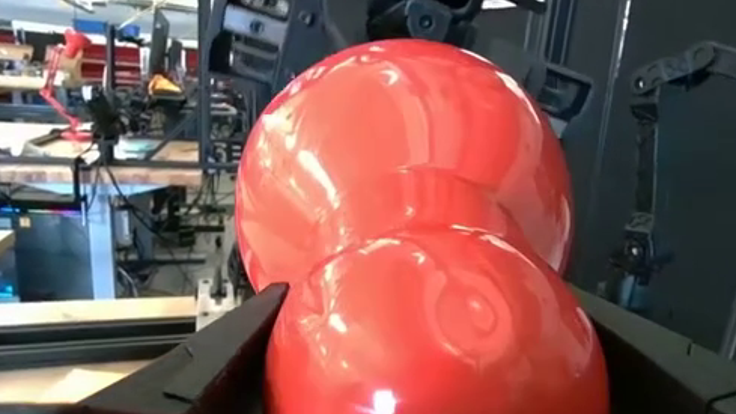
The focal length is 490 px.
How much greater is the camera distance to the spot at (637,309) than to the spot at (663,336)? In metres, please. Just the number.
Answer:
0.71
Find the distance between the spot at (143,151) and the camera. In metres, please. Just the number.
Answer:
2.13
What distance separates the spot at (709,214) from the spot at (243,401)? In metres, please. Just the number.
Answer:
2.30
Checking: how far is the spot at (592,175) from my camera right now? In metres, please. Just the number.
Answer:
2.50
